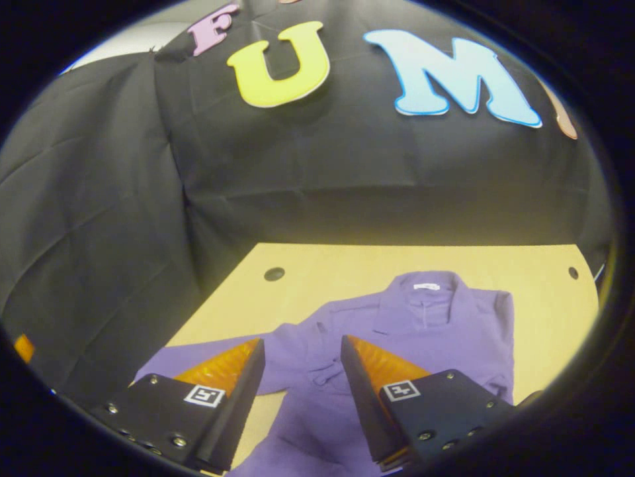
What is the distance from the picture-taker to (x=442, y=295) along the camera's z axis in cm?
34.0

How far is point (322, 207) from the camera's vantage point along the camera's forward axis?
1.776 feet

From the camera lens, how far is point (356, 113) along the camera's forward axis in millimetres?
385

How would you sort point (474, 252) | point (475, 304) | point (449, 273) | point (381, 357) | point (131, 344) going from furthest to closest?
point (131, 344) → point (474, 252) → point (449, 273) → point (475, 304) → point (381, 357)

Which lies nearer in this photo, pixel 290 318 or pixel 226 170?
pixel 290 318

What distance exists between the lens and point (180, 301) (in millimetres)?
798

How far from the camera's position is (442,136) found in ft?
1.120

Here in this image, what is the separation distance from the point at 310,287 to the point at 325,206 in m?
0.235

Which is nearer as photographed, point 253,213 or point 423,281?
point 423,281

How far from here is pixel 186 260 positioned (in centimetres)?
82.7

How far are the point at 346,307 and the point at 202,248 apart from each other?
2.347ft

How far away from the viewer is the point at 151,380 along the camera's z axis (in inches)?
2.06

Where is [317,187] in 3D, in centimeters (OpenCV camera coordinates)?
(0.2, -14.4, 51.5)

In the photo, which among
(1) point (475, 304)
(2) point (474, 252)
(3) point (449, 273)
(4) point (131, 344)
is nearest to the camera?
(1) point (475, 304)

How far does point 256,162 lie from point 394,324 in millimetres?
539

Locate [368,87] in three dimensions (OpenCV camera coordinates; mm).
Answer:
(120, -366, 339)

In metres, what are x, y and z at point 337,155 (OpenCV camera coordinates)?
(0.048, -0.215, 0.454)

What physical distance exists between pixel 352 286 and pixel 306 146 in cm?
37.6

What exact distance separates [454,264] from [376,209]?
24.2 cm

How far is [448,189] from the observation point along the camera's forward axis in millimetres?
402

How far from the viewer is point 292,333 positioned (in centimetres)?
31.9

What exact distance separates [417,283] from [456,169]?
288 mm
